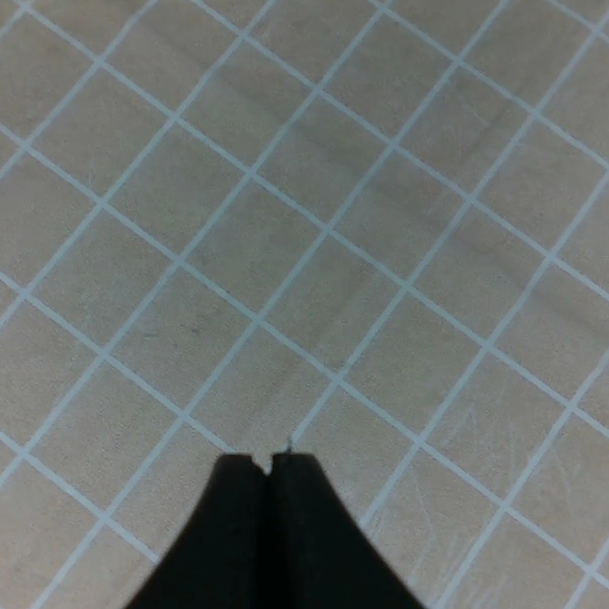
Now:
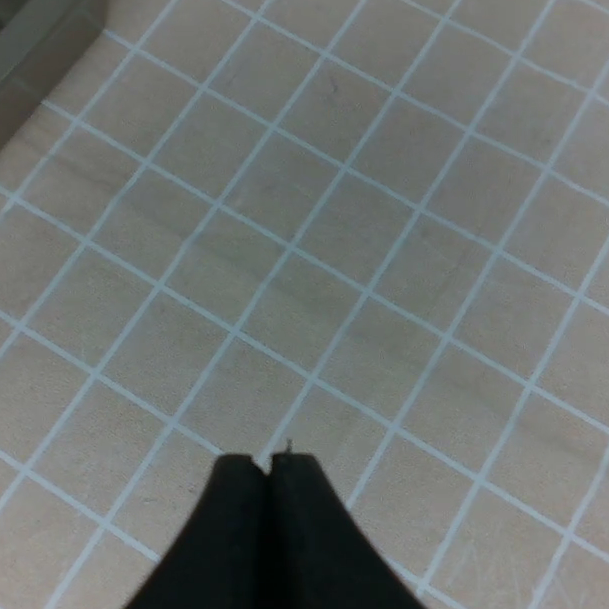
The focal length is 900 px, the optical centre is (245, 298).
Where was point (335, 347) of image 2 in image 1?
[354, 198]
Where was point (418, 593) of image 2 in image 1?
[413, 450]
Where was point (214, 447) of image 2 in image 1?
[221, 291]
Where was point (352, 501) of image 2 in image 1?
[356, 355]
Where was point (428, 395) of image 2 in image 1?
[445, 256]
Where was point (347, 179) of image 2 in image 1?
[384, 21]
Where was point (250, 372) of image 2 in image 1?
[263, 216]
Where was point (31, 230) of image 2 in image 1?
[42, 43]
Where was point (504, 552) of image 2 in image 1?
[503, 418]
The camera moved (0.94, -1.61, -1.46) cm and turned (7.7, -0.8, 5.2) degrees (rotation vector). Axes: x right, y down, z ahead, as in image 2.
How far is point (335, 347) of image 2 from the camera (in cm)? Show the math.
Same point in image 1: (354, 198)
Lens distortion: small
Corrected for the turn = (354, 198) rotated by (-7.7, 0.8, -5.2) degrees = (362, 309)
Parallax in y = 309 - 347 = -38 px
Pixels from centre = 309 - 298 = 11 px
Depth = (focal length * move down - pixels from centre * move ahead) / parallax = (900 * (-1.61) - 11 * (-1.46)) / (-38) = (-1449 - (-16.06)) / (-38) = -1432.94 / (-38) = 37.7 cm
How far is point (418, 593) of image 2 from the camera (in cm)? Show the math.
Same point in image 1: (413, 450)
Lens distortion: small
Corrected for the turn = (413, 450) rotated by (-7.7, 0.8, -5.2) degrees = (451, 561)
Parallax in x = 451 - 418 = 33 px
Pixels from centre = 451 - 245 = 206 px
Depth = (focal length * move right - pixels from centre * move ahead) / parallax = (900 * 0.94 - 206 * (-1.46)) / 33 = (846 - (-300.76)) / 33 = 1146.76 / 33 = 34.8 cm
